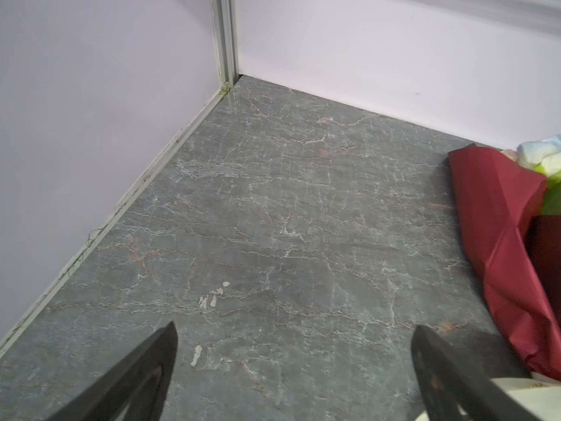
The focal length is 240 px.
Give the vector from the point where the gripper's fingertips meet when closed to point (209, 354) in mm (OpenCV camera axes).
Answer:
(-72, 84, 145)

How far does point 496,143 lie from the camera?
1.499 ft

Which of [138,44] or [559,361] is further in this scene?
[138,44]

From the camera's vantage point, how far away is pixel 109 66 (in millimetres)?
298

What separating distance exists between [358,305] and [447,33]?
1.437 ft

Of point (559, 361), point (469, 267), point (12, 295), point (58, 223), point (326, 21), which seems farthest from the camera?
point (326, 21)

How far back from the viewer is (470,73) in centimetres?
40.8

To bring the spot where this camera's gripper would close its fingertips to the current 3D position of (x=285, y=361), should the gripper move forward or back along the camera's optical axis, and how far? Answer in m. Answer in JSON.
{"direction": "forward", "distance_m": 0.145}

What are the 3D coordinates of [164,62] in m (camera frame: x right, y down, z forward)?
(-0.182, -0.218, 0.376)

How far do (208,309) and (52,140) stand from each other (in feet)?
0.773

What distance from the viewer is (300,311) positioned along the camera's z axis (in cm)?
26.6

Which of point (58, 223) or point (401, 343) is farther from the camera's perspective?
point (58, 223)

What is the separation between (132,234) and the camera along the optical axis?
0.302 m

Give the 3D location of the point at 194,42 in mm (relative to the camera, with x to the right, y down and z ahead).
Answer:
(-154, -282, 426)

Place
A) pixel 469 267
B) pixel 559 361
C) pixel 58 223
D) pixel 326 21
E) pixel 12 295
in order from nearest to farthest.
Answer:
pixel 559 361 → pixel 12 295 → pixel 58 223 → pixel 469 267 → pixel 326 21

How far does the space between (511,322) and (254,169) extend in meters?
0.361

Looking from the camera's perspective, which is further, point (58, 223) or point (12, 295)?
point (58, 223)

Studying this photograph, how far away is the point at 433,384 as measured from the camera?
80mm

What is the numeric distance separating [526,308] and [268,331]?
0.868ft

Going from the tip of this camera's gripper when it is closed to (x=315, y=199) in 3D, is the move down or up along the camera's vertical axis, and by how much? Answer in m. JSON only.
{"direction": "up", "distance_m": 0.065}

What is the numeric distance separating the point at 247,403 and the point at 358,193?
0.924ft

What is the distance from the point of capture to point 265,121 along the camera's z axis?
44.2cm

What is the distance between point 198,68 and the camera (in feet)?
1.497

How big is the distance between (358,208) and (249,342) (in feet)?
0.724

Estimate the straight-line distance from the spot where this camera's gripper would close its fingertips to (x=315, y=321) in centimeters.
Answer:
18.2

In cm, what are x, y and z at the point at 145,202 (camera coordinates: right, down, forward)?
(-18.3, -1.1, 32.8)

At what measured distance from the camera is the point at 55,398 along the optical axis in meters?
0.216
